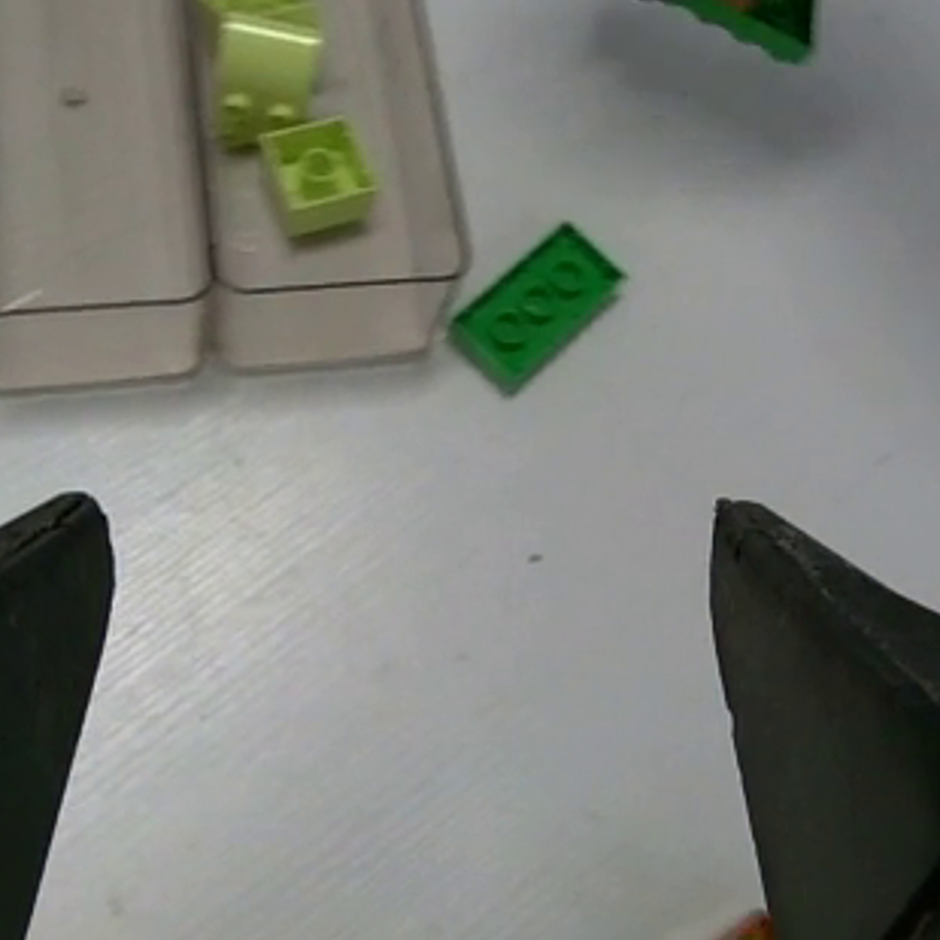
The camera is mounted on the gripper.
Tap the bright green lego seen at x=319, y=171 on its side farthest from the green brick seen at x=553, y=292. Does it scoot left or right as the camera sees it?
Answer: right
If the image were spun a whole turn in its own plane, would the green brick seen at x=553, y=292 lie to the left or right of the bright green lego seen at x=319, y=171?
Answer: right
